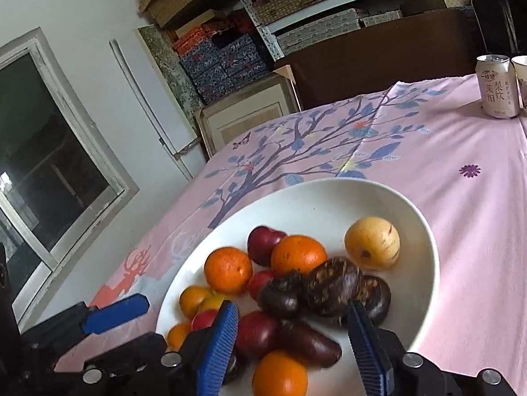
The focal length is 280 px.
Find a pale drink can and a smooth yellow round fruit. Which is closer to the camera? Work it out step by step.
Pale drink can: at (495, 78), depth ≈ 26.3 cm
Smooth yellow round fruit: at (372, 237), depth ≈ 19.5 cm
Comparison: 19.5 < 26.3
Closer: smooth yellow round fruit
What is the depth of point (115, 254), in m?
1.147
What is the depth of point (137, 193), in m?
1.270
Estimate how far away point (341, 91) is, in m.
1.105
